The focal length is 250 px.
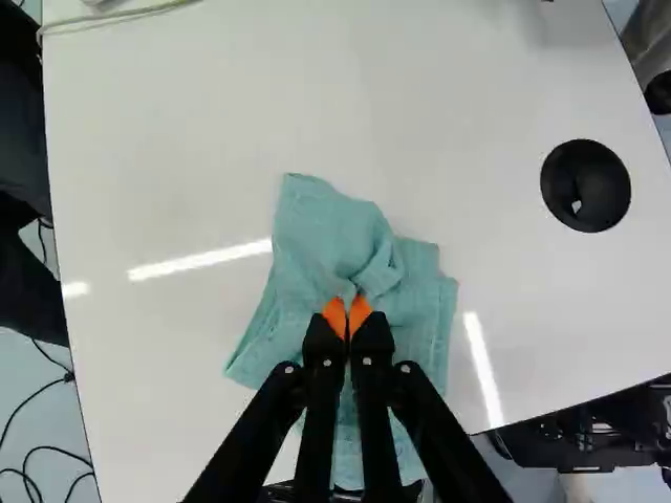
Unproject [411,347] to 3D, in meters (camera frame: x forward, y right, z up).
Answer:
(0.194, 0.051, -0.067)

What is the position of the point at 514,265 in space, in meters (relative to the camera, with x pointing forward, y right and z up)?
(0.225, 0.152, -0.004)

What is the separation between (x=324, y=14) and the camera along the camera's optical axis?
0.244 metres

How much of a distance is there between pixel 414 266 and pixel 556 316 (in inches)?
5.44

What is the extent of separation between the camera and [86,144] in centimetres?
23.1

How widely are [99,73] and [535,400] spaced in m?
0.514

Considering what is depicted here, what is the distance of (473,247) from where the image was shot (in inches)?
8.93

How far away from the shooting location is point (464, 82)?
0.238m

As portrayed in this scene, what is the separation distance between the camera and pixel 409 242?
21.5 centimetres

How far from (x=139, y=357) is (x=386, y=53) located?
1.193ft

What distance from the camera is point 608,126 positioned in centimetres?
23.4

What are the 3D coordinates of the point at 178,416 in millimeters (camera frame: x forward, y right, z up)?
(216, -146, -136)

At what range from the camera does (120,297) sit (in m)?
0.222

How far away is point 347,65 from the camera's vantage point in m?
0.240

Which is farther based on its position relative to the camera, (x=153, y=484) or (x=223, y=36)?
(x=223, y=36)

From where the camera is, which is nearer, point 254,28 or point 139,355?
point 139,355

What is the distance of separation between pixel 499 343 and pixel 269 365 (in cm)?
19.7

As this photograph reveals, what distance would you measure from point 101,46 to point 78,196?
0.158 m

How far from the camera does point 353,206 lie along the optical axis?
22.2cm

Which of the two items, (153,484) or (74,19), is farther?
(74,19)

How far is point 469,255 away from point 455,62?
189mm
